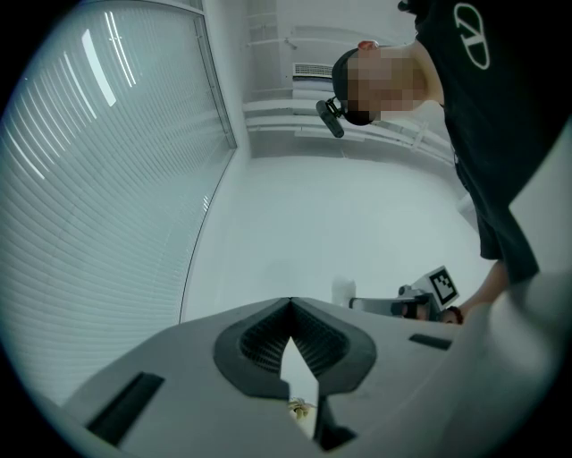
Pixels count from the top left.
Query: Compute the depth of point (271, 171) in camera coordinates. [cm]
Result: 131.6 cm.
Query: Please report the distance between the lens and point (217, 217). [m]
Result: 0.828 m.
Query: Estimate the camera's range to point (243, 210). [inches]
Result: 42.6 in.
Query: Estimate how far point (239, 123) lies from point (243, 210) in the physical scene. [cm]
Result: 82.9 cm.
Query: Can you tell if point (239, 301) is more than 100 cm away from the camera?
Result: No.
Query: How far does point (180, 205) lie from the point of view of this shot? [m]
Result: 0.536 m.
